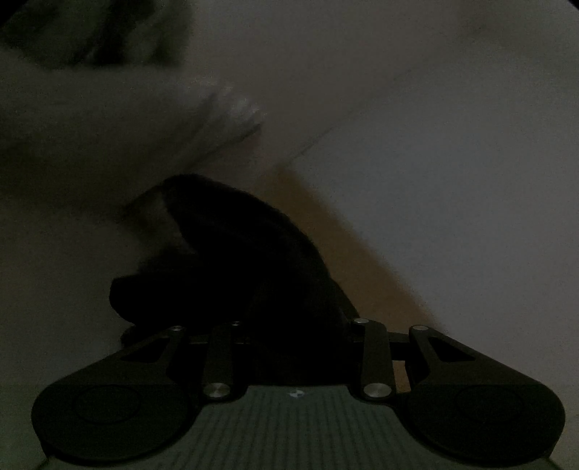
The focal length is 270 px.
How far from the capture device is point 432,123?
102.3cm

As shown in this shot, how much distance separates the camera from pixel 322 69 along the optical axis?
3.264 ft

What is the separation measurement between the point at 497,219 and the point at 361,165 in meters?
0.606

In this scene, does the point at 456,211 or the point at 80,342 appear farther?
the point at 456,211

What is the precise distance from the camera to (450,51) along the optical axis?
3.665 ft

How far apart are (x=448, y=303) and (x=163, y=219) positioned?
0.842 m

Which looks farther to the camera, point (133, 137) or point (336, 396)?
point (133, 137)

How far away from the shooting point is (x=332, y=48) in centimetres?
93.6

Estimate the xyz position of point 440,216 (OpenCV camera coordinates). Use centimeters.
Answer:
(51.9, -11.2, 88.1)

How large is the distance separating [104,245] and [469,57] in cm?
187.4

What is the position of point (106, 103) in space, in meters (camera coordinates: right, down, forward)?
(-0.281, -0.212, 0.279)

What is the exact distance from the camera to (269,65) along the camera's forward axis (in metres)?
0.882

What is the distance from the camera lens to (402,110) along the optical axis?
1.110 metres

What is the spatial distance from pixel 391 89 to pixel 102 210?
1383mm

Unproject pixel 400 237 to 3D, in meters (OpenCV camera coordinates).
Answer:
(0.368, -0.035, 0.916)

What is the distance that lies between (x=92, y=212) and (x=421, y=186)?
1.041 m

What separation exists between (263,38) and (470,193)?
38.57 inches

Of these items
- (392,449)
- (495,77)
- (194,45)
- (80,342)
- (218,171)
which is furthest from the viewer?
(495,77)

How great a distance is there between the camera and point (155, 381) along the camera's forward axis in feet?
0.201

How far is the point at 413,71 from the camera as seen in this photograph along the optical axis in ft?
3.829

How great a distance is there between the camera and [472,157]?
891 mm

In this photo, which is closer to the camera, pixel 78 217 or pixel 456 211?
pixel 78 217

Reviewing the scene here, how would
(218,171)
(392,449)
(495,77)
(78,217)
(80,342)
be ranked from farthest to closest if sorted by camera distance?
(495,77)
(218,171)
(78,217)
(80,342)
(392,449)
